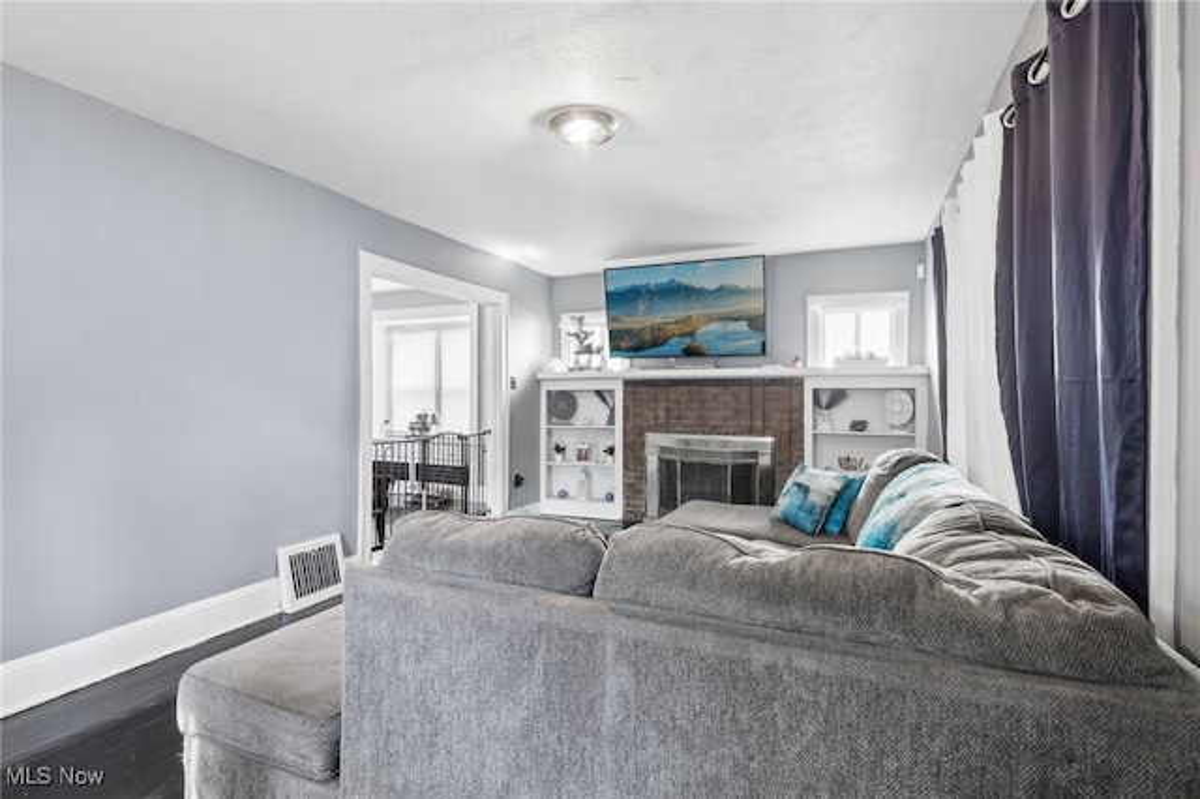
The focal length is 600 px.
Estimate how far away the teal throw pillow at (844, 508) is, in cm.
323.6
